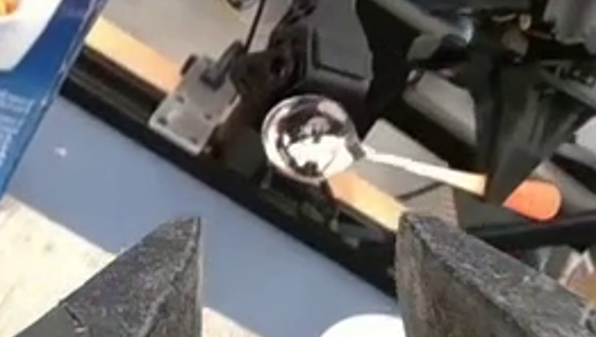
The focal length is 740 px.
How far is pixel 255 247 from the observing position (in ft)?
1.914

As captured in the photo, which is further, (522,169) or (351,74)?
(351,74)

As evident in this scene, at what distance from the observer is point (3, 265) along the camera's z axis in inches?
16.72

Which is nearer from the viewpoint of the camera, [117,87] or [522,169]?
[522,169]

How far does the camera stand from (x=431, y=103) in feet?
3.003

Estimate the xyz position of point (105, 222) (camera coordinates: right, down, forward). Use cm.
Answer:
(-13.4, 3.7, 50.5)

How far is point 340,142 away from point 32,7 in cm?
27.2

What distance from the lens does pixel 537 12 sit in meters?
0.405

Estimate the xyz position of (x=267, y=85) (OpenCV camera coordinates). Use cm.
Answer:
(-2.6, -6.7, 59.0)

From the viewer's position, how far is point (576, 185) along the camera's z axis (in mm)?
938

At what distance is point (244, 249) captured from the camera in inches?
22.55

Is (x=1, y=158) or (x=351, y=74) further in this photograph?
(x=351, y=74)

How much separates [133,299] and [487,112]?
15.25 inches

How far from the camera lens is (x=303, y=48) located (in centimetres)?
56.8

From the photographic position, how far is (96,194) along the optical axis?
0.524m

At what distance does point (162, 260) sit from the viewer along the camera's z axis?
85 mm

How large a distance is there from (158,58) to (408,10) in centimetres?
31.6

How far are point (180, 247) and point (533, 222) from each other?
0.563 m

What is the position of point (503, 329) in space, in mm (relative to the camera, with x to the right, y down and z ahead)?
(20, 15, 74)

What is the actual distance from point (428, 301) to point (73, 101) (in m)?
0.549
